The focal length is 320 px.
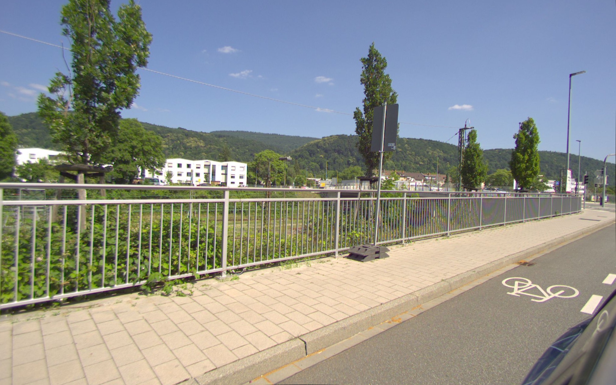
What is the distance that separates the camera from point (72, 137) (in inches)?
178

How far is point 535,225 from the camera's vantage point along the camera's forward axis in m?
13.0

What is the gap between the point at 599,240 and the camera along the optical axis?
33.2 ft

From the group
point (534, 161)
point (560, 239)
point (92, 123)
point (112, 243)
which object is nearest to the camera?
point (112, 243)

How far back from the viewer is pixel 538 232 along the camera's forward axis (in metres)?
10.6

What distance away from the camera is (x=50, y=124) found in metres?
4.56

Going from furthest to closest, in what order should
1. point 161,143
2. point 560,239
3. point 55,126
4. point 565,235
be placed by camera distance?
point 161,143
point 565,235
point 560,239
point 55,126

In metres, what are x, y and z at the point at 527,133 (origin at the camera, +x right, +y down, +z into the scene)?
(12.95, -3.05, 18.41)

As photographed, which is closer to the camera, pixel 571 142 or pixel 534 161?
pixel 534 161

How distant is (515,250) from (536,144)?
13970mm

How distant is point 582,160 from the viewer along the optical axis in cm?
4960

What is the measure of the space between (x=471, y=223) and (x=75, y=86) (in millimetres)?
11609

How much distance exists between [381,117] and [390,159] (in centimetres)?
310

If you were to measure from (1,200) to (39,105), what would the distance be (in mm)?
2038

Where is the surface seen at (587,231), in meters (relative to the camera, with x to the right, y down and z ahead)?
(10.96, 1.58, 12.29)

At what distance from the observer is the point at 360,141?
30.8 ft

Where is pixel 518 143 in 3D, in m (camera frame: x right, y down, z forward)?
(12.80, -2.62, 19.03)

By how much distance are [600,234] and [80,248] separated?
51.2 ft

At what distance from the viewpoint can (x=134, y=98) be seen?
5.27 meters

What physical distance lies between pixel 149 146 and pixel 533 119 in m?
75.3

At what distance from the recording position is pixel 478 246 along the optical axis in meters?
7.71

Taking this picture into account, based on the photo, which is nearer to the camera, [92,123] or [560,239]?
[92,123]
